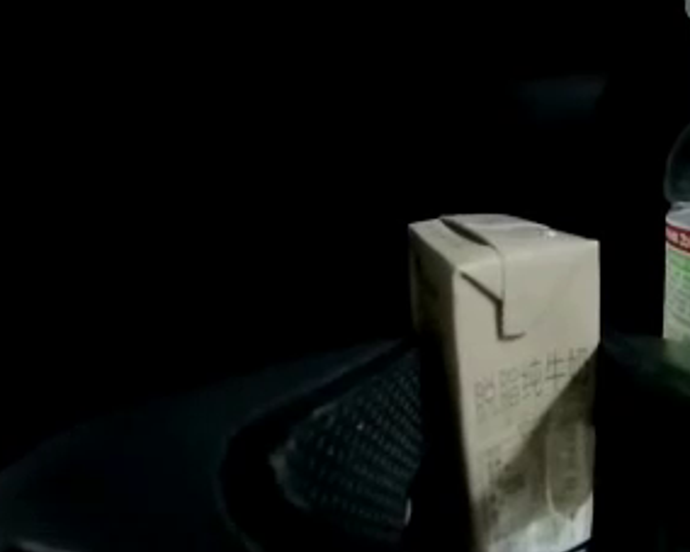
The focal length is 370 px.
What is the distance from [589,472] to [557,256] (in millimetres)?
67

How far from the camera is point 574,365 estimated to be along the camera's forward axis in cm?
8.1

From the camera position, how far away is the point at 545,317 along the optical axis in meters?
0.078

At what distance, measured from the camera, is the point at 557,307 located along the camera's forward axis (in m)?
0.077

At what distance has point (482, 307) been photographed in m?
0.078

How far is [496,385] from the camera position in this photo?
0.083 metres

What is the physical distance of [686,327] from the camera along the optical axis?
81mm

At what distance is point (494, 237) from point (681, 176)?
0.217ft

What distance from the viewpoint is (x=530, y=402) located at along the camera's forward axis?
84 millimetres

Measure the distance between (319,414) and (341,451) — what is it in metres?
0.010

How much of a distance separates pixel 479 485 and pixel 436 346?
0.125 ft

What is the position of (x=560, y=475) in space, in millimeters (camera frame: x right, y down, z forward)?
(52, 59, 90)

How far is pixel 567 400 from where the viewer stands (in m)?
0.083

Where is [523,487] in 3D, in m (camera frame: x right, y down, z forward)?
(0.041, 0.059, 0.091)

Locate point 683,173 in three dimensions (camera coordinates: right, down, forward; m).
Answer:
(0.100, -0.025, 0.076)

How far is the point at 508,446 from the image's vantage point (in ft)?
0.287
